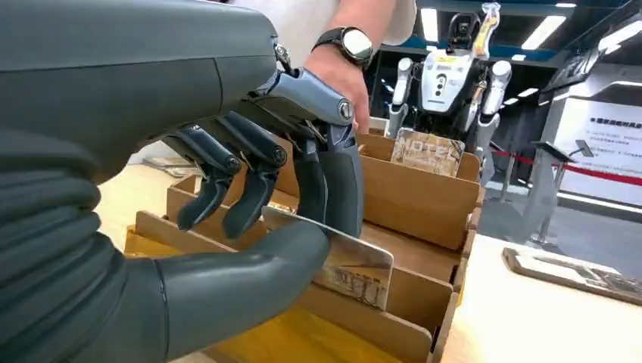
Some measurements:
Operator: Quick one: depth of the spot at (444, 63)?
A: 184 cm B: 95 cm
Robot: A
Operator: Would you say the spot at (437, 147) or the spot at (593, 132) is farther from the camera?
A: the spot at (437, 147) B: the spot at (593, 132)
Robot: B
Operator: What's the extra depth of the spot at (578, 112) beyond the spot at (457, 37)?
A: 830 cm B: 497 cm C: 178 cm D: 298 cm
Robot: D
